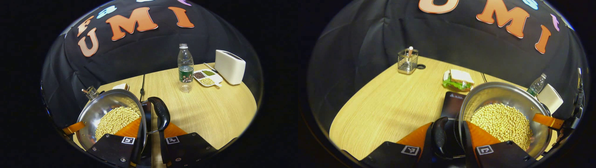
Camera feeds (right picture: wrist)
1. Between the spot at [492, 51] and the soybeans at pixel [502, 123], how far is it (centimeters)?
Approximately 48.3 cm
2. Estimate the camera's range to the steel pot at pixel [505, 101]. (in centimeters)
Approximately 25.3 cm
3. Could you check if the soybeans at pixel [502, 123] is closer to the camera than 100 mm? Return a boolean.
False
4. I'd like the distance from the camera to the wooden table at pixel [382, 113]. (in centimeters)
Approximately 22.2 cm
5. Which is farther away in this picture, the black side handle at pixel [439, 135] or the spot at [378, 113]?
The spot at [378, 113]
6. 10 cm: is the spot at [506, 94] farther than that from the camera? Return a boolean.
True
